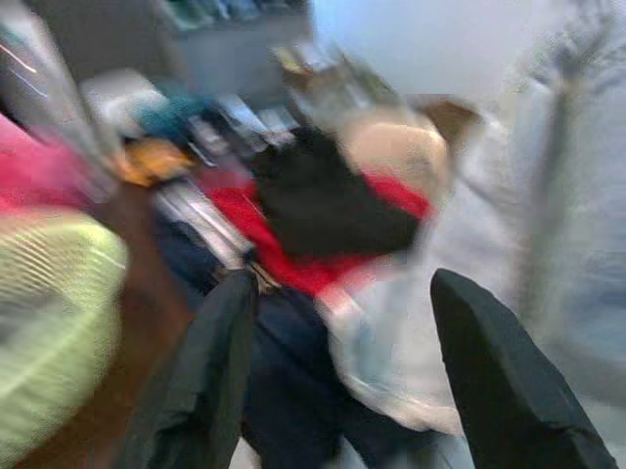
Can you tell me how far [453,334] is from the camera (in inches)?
3.58

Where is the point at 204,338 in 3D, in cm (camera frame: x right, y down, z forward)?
(-2.1, 2.0, 7.5)

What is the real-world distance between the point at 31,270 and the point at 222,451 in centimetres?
51.9

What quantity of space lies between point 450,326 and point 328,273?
1.158 feet

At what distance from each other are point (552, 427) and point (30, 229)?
55.2 cm

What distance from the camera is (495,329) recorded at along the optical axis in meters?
0.078

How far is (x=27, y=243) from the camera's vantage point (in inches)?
18.48

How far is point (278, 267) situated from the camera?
1.540ft

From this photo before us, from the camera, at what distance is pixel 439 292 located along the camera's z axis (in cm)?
10.0

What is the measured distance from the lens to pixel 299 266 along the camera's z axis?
18.25 inches

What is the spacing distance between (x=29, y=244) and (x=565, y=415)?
0.556 metres

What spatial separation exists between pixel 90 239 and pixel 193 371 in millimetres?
423

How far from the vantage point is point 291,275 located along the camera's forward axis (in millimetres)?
454

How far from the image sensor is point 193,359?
71 millimetres

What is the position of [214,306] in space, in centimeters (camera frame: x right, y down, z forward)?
(-2.2, 1.6, 8.5)

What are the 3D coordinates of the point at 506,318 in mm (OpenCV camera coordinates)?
(39, 17, 82)

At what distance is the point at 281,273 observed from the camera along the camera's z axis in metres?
0.460
